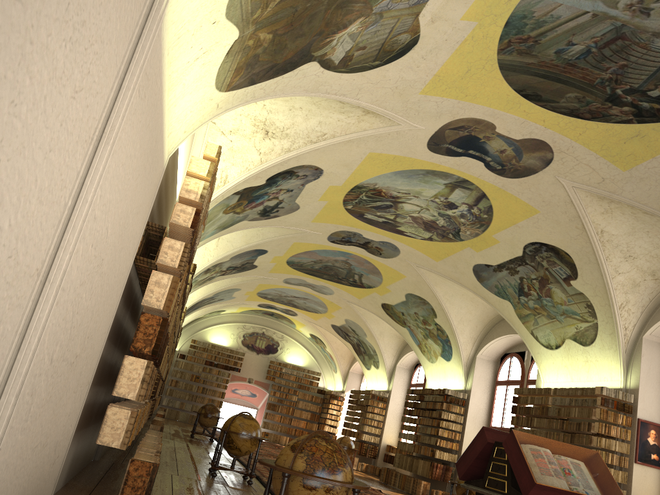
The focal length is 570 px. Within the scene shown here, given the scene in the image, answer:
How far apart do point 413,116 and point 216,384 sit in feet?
90.5

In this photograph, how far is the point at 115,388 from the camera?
22.4 feet

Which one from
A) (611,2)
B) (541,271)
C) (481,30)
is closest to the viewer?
(611,2)

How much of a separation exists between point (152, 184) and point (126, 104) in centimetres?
262

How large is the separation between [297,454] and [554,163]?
320 inches

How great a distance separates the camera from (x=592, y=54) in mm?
8405

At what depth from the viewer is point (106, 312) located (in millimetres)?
5963

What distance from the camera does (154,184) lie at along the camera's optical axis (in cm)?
664

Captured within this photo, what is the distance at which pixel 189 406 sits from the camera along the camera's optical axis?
112 feet

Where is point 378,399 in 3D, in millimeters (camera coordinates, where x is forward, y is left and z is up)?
(27848, -2371, -6871)

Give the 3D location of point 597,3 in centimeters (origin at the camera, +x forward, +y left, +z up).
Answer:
(746, -349, 333)

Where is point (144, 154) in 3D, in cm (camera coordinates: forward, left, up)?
(533, 173, 98)

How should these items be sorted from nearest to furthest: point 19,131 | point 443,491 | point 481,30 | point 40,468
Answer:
1. point 19,131
2. point 40,468
3. point 481,30
4. point 443,491

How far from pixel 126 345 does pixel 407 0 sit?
23.8ft

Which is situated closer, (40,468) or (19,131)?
(19,131)

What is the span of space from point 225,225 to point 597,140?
892 cm

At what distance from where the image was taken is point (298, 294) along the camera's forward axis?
2874cm

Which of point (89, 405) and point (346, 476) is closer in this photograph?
point (346, 476)

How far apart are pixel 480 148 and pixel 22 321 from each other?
9.93 meters

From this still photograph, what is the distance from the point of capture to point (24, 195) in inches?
110

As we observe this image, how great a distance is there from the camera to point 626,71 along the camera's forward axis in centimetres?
857

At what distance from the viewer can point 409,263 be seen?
19220mm

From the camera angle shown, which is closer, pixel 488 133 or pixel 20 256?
pixel 20 256
